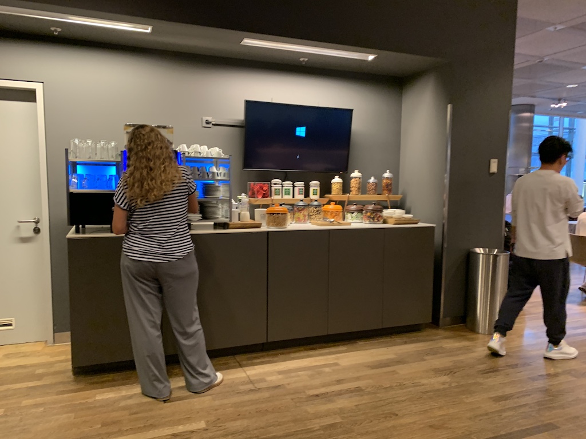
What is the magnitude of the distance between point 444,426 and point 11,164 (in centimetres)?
344

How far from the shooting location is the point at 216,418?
2.30 m

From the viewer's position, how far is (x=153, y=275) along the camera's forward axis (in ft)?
8.09

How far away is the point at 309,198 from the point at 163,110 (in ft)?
4.66

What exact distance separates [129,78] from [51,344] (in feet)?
7.06

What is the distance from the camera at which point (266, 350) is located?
3.26m

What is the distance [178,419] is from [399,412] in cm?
120

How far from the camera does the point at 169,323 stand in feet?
9.52

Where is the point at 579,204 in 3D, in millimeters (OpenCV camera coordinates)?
(1986, -105, 2973)

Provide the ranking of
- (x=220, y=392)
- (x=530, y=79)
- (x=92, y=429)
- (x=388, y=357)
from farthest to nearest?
1. (x=530, y=79)
2. (x=388, y=357)
3. (x=220, y=392)
4. (x=92, y=429)

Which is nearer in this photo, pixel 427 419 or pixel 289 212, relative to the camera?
pixel 427 419

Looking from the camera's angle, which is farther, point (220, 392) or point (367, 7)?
point (367, 7)

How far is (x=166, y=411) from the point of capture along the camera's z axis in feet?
7.75

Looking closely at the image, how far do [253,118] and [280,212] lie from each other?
0.87 metres

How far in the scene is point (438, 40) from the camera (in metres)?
3.54

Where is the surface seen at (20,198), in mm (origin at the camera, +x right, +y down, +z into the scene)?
(-2087, -165, 3287)

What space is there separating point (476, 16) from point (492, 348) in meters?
2.73

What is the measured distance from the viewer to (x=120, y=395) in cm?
254

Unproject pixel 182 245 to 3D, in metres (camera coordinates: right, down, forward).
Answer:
(-0.65, 0.15, 2.51)

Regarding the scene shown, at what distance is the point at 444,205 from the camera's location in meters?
3.73

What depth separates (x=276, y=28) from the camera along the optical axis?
3.05m

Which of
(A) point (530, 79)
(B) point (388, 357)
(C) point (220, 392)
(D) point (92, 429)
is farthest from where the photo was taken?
(A) point (530, 79)
